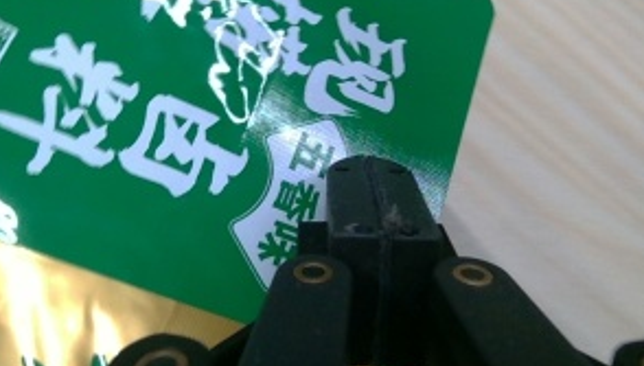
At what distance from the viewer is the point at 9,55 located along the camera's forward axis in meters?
0.122

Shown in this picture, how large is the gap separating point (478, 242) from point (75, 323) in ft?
0.338

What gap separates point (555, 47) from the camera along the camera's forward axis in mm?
137

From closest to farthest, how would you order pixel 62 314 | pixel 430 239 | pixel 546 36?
pixel 430 239 → pixel 62 314 → pixel 546 36

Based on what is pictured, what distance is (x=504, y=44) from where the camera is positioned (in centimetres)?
13.6

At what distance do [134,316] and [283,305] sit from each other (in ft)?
0.229

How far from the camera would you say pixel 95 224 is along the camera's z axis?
11.9 centimetres

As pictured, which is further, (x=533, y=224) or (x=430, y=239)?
(x=533, y=224)

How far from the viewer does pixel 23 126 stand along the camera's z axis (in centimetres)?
12.0

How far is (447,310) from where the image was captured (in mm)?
66

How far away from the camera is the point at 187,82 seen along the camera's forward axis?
0.414 ft

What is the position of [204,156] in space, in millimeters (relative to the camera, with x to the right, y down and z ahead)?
(-31, -7, 125)

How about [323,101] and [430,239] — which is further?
[323,101]

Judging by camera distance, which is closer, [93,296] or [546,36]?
[93,296]

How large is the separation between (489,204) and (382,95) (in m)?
0.041

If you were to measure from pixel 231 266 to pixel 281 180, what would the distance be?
0.025 m

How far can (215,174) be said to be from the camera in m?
0.124

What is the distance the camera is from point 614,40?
140mm

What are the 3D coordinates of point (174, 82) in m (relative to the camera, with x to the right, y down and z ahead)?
(-0.040, -0.027, 0.126)

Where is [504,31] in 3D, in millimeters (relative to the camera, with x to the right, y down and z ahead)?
(53, -44, 137)

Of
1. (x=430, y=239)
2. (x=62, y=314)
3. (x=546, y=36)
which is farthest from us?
(x=546, y=36)

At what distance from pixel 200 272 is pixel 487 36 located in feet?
0.338

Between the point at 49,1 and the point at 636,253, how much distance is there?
173mm
